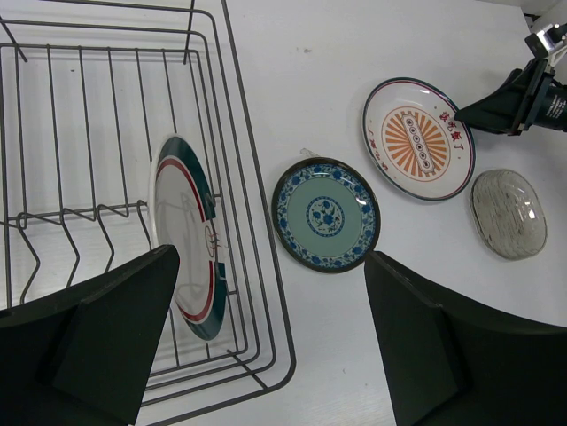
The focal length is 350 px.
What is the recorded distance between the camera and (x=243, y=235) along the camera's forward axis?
41.5 centimetres

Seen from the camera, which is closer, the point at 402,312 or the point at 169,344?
the point at 402,312

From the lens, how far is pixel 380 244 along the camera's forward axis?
470 mm

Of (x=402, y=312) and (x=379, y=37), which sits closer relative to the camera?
(x=402, y=312)

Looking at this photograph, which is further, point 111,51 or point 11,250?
point 111,51

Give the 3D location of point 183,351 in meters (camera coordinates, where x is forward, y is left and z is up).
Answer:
(0.364, 0.105, -0.142)

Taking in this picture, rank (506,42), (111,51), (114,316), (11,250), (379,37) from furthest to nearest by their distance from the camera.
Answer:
(506,42), (379,37), (111,51), (11,250), (114,316)

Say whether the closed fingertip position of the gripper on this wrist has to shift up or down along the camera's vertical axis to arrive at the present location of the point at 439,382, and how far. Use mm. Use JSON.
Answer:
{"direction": "down", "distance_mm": 21}

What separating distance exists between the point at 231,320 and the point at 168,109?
0.865ft

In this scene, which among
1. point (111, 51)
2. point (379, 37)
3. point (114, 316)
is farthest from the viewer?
point (379, 37)

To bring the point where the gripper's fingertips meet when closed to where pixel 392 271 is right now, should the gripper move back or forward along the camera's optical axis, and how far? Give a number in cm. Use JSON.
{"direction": "back", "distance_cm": 3.5}

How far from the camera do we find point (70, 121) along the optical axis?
1.267 ft

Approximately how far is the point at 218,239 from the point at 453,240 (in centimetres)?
34.3

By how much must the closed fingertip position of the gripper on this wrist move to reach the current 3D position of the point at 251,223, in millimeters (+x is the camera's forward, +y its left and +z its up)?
(228, 29, 9)

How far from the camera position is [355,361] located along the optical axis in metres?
0.42

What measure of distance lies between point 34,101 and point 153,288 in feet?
1.23

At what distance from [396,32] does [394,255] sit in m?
0.38

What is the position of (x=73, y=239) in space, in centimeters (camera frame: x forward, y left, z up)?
(35.8, 21.8, -2.4)

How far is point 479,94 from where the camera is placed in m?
0.61

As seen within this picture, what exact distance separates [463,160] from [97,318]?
0.57m

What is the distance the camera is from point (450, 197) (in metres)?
0.50

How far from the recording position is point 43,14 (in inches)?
16.01

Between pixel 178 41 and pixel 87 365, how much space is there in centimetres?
46.4

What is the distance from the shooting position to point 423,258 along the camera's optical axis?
487 millimetres

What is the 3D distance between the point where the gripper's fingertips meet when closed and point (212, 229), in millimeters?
246

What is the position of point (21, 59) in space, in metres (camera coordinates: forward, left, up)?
(0.387, 0.294, 0.176)

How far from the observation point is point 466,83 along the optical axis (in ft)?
1.99
